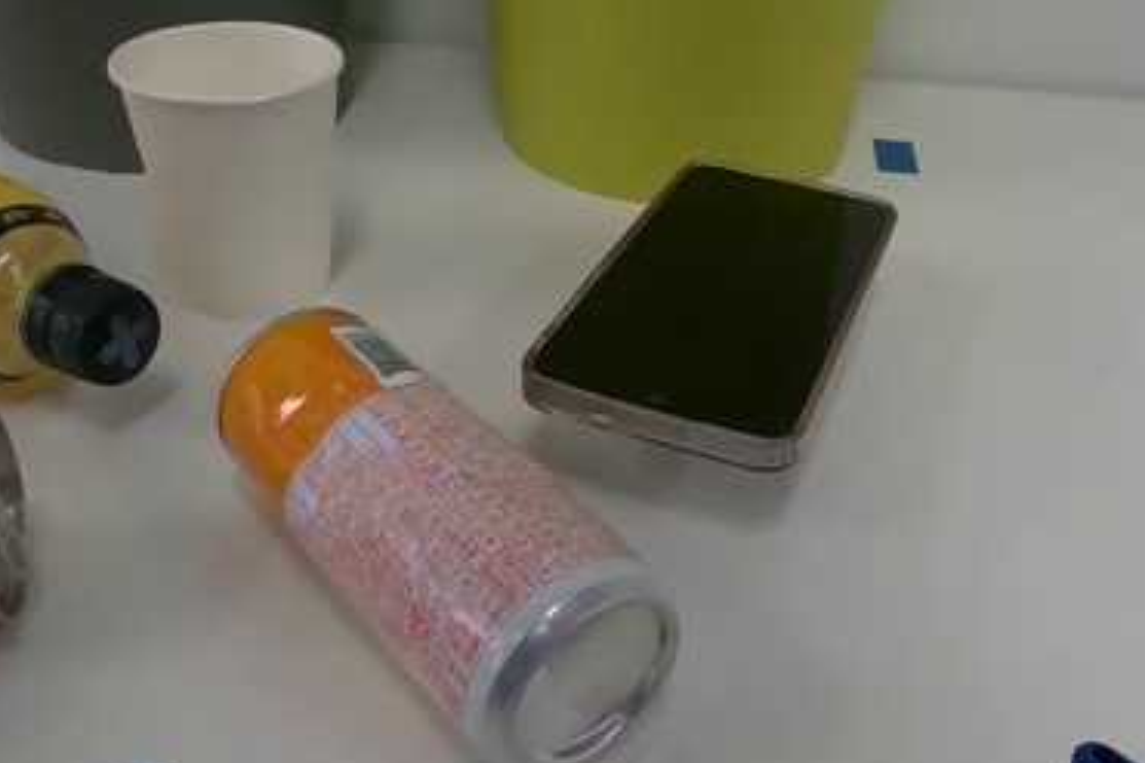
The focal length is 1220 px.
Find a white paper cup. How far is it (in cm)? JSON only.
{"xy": [239, 146], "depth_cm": 36.8}
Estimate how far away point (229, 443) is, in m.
0.314
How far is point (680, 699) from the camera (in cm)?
28.8
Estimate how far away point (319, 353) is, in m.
0.305
